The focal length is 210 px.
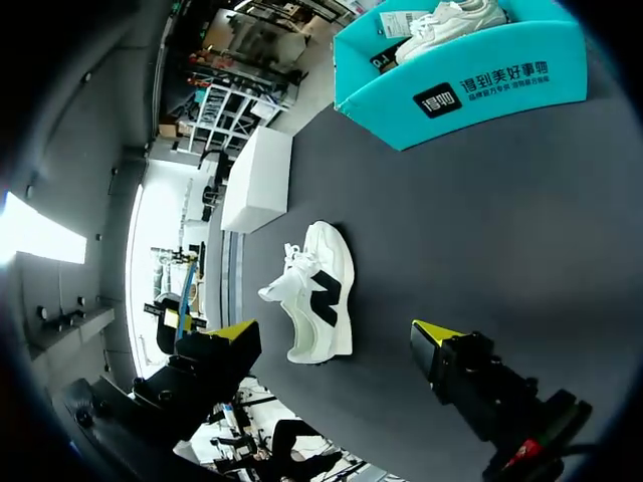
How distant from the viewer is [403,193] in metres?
0.342

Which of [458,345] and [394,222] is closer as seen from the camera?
[458,345]

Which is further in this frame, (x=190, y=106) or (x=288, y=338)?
(x=190, y=106)

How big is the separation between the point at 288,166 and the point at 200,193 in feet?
13.693

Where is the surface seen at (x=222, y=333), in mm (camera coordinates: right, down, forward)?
(-52, 40, 81)

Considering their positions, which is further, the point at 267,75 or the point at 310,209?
the point at 267,75

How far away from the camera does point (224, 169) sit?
3170mm

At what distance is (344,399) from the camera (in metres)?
0.388

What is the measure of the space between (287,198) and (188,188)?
414.7 cm

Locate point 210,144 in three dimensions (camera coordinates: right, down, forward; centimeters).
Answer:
(-288.6, -237.4, 380.8)

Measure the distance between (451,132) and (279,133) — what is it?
59.8 centimetres

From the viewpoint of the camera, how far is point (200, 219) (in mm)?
3596

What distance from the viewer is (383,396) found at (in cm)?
31.8

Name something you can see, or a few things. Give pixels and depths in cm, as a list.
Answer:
- shoe (316, 291): 37.6 cm

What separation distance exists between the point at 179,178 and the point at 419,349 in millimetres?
5125

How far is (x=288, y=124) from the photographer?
107.21 inches

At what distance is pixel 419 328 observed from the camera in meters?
0.098

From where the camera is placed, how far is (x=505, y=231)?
0.688 feet
